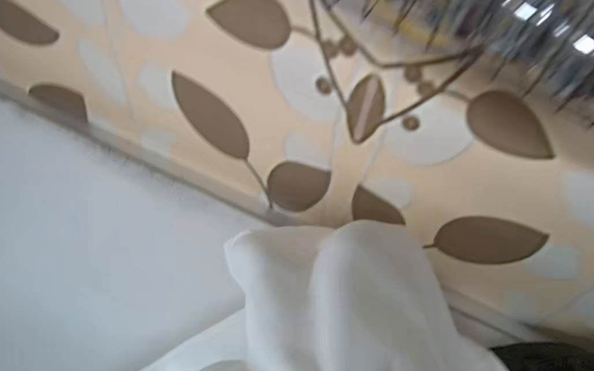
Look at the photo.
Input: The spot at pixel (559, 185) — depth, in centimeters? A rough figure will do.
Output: approx. 33 centimeters
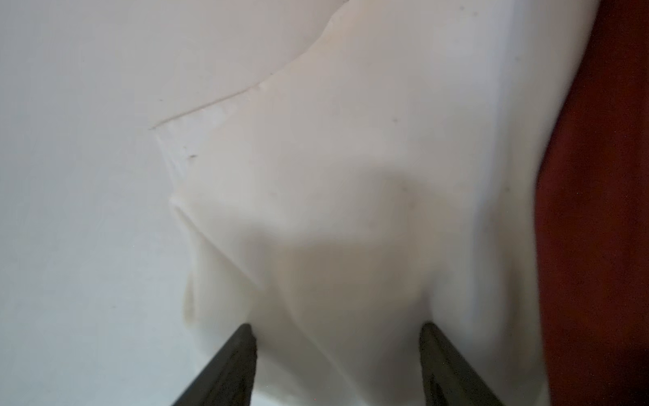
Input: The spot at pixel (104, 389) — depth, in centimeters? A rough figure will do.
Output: approx. 14 centimeters
